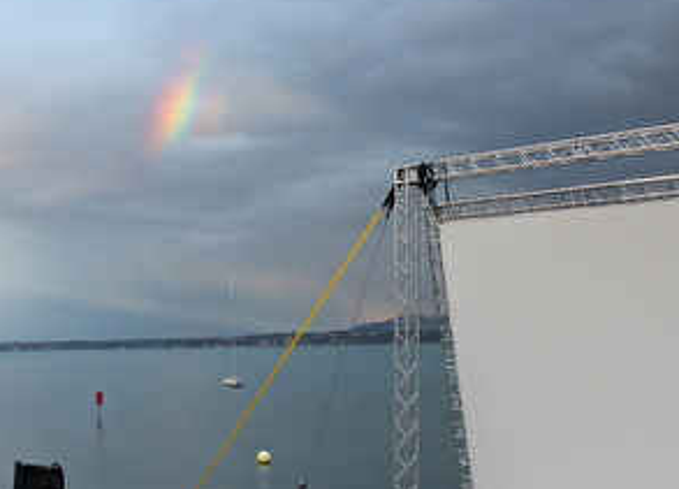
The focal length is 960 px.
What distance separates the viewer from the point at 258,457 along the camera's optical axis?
134ft

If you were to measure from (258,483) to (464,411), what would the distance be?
65.9 ft

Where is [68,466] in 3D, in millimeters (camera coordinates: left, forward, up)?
(11754, 40723, -9651)

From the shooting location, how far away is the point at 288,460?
41923 mm

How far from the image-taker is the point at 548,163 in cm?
1483

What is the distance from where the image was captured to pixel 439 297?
17.4 metres

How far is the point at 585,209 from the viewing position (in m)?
15.5

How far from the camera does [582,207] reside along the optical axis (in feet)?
51.1

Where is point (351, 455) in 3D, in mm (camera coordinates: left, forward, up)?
(-502, 43121, -9527)

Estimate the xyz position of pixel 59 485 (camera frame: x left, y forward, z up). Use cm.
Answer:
(448, 1501, -386)

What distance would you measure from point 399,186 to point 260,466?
2554cm

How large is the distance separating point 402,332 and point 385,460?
994 inches

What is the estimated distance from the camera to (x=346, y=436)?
51.6 metres

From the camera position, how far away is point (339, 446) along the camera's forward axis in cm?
4718

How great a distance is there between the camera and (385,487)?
32952 millimetres
